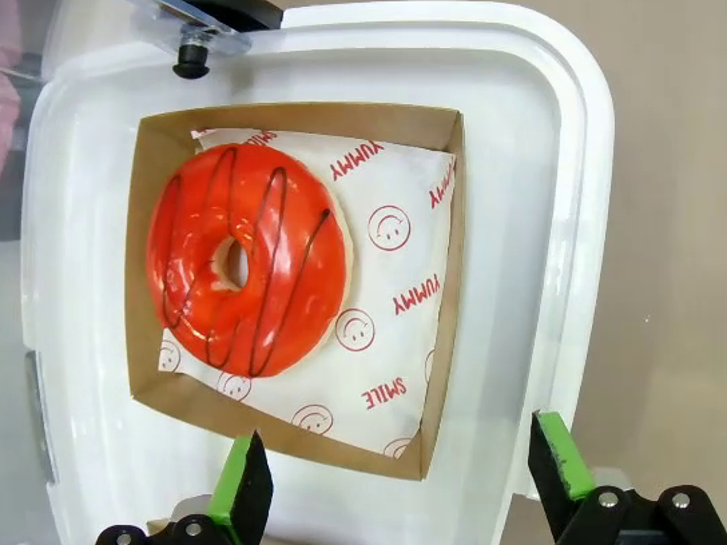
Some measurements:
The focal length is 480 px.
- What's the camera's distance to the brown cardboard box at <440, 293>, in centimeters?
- 18.7 cm.
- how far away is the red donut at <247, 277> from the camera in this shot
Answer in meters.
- 0.177 m.
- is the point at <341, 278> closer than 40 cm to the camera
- Yes.
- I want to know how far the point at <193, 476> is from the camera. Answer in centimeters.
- 23.9 cm.
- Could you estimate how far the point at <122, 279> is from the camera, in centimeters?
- 24.4 cm.
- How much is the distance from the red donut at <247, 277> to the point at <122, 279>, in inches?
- 4.4 in.
